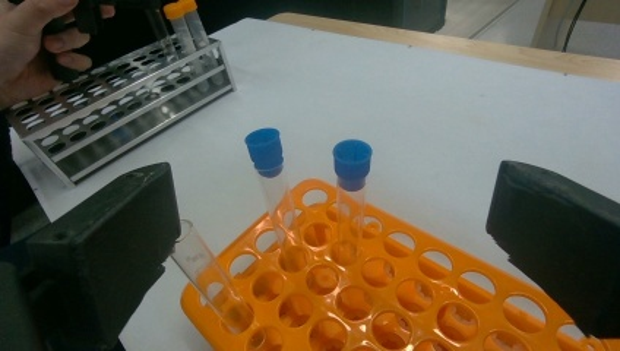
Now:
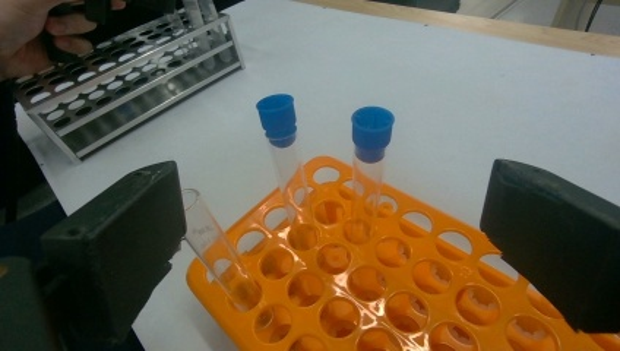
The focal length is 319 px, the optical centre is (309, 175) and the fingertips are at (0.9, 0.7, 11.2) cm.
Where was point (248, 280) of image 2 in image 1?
[240, 302]
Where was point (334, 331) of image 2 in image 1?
[323, 349]
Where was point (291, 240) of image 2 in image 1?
[282, 262]
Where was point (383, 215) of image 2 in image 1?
[369, 236]
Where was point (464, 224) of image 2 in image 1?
[444, 243]
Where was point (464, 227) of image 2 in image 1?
[444, 246]
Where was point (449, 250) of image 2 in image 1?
[431, 269]
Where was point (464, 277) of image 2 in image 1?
[444, 295]
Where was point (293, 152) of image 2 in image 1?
[280, 181]
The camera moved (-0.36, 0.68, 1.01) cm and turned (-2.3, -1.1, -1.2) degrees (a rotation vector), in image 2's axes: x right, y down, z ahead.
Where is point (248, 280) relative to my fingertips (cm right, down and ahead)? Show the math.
Same point in image 1: (240, 302)
Lens distortion: small
Corrected for the turn = (240, 302) rotated by (2.3, 1.1, 1.2) degrees = (245, 286)
Shift in y = 286 − 280 = 6 px, too small to triangulate
Estimated depth ≈ 15.9 cm
Right of the camera = (x − centre x) × depth ÷ focal length = (248 − 309) × 15.9 ÷ 319 = -3.0 cm
Down from the camera = (y − centre y) × depth ÷ focal length = (280 − 175) × 15.9 ÷ 319 = 5.2 cm
Offset = (right, down, depth) − fingertips = (-3.0, 5.2, 15.9) − (0.9, 0.7, 11.2) = (-3.9, 4.5, 4.7) cm
Between the fingers? no
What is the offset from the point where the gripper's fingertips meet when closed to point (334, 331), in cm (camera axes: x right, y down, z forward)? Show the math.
Same point in image 1: (323, 349)
Lens distortion: small
Corrected for the turn = (323, 349) rotated by (2.3, 1.1, 1.2) degrees = (325, 333)
Shift in x = 325 − 334 = -9 px, too small to triangulate
Estimated depth ≈ 15.2 cm
Right of the camera = (x − centre x) × depth ÷ focal length = (334 − 309) × 15.2 ÷ 319 = 1.2 cm
Down from the camera = (y − centre y) × depth ÷ focal length = (331 − 175) × 15.2 ÷ 319 = 7.4 cm
Offset = (right, down, depth) − fingertips = (1.2, 7.4, 15.2) − (0.9, 0.7, 11.2) = (0.3, 6.7, 4.0) cm
Between the fingers? no
